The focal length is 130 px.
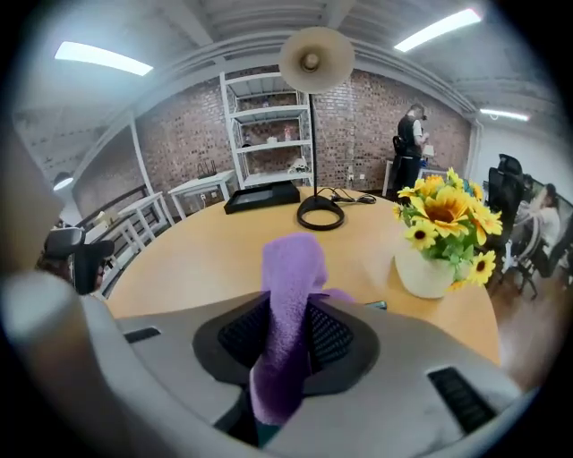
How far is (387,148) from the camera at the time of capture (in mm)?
2014

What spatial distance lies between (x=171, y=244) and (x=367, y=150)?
2864 mm

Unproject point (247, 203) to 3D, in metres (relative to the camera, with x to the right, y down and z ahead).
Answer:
(-0.154, -0.083, 0.503)

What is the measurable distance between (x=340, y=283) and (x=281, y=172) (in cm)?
198.6

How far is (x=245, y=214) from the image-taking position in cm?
48.9

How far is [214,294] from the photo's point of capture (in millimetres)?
215

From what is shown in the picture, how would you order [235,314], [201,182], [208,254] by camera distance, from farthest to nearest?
[201,182]
[208,254]
[235,314]

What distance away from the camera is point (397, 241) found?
0.273 m

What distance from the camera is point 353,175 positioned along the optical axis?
89.84 inches

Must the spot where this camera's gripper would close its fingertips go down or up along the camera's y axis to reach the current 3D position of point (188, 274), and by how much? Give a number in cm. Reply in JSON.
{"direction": "down", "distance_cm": 6.0}

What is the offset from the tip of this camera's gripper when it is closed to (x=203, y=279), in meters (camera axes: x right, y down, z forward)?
(-0.170, 0.062, 0.140)

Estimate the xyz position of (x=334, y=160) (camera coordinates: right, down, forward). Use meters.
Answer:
(0.812, -1.123, 2.151)

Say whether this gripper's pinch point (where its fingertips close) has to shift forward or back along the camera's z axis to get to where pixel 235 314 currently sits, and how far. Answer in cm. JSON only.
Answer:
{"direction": "back", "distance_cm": 4.5}

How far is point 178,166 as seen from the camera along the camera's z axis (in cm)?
202.8

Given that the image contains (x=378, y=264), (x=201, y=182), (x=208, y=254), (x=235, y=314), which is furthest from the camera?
(x=201, y=182)

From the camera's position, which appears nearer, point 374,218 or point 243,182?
point 374,218

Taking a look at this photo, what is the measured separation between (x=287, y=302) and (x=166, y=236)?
0.580m

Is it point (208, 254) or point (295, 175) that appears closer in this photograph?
point (208, 254)

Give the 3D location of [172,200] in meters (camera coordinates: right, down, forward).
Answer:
(-2.444, -0.514, 2.332)

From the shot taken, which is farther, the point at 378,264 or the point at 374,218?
the point at 374,218

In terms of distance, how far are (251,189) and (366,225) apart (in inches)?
22.39

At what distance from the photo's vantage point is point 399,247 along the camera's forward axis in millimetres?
255

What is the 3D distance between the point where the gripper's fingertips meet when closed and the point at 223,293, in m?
0.172

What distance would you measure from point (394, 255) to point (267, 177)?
1757 millimetres

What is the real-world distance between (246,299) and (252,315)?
0.014 metres

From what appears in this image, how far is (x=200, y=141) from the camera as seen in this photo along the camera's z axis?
73.61 inches

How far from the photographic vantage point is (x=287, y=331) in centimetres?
7.7
